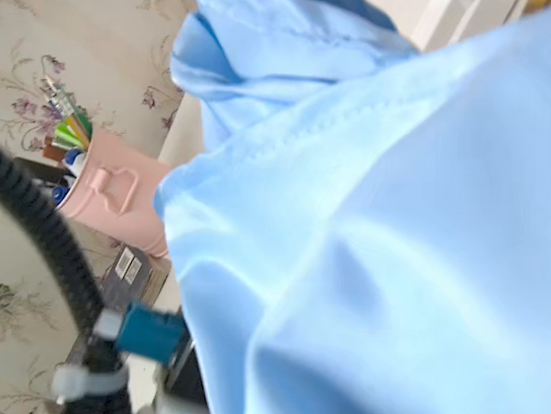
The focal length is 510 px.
Quick one: point (101, 222) or point (76, 37), which is farther out from the camera? Answer: point (76, 37)
How distant is point (268, 148) from point (101, 222), in cm? Roughly is fine. Leave out the unit. Answer: 45
Checking: how far is point (268, 148) from my camera right now, in cm? Roughly is fine. Leave out the unit. Answer: 12
point (158, 109) vs point (269, 183), which is further away Answer: point (158, 109)
Estimate the distance between the camera and point (297, 130). Report lengths in cm. Roughly is fine. Leave out the unit. Answer: 12
Estimate the distance between the camera and point (254, 205). Report lengths in cm. Roughly is fine. Leave out the unit. Answer: 13
Say how far point (269, 183) is from point (158, 109). Report lengths in cm. Roughly is fine. Leave out the unit. Answer: 69
